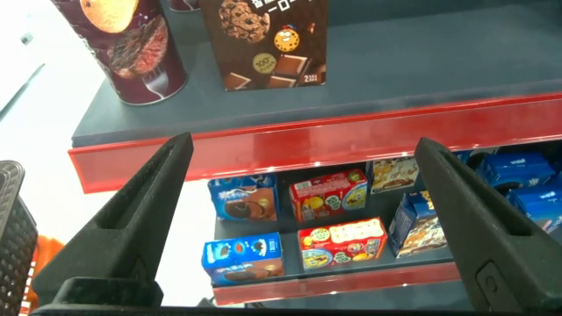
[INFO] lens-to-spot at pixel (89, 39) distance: 8.1 inches
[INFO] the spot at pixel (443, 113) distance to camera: 8.8 inches
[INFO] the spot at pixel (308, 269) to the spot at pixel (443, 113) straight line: 14.5 inches
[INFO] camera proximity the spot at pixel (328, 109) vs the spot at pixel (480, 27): the spot at pixel (328, 109)
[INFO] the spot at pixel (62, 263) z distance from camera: 2.7 inches
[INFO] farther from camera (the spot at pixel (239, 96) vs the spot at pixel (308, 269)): the spot at pixel (308, 269)
